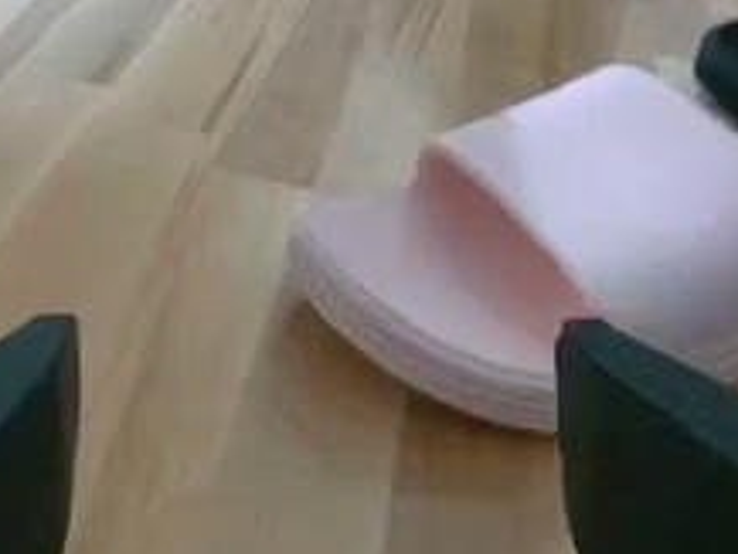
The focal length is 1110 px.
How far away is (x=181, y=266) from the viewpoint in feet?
1.148

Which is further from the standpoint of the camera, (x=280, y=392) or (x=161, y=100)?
(x=161, y=100)

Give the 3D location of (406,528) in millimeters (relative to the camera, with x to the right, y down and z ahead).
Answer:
(8, 62, 282)

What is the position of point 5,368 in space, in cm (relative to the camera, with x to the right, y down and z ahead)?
(-3.0, 0.8, 8.9)

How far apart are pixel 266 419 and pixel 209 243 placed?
0.081 metres

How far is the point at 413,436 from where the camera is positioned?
12.09 inches

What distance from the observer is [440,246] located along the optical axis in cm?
33.1

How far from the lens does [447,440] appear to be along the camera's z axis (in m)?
0.308

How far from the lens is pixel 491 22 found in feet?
1.780

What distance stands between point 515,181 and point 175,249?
0.113 meters

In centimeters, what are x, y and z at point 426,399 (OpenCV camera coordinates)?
(1.5, 3.4, 32.0)

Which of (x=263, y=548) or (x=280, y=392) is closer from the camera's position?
(x=263, y=548)

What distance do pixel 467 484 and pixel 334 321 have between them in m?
0.056

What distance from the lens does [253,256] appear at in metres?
0.361

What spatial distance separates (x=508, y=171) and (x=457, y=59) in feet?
0.640

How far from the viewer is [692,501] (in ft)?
0.272

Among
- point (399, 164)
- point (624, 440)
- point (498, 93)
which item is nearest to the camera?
point (624, 440)

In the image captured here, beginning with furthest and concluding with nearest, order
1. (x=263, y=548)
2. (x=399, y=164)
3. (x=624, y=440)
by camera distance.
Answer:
(x=399, y=164)
(x=263, y=548)
(x=624, y=440)

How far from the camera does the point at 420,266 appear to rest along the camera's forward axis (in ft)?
1.061

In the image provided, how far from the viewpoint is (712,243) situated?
0.309m

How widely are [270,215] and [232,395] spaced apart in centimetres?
9.0

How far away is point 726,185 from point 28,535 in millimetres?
265
